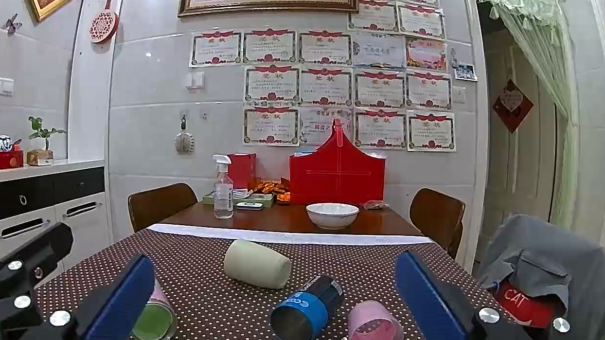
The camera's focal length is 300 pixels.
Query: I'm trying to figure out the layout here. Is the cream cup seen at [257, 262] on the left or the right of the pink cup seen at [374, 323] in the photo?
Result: Left
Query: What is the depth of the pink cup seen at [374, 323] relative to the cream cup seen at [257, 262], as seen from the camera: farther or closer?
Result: Closer
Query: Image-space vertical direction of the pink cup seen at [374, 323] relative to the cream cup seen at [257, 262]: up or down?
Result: Down
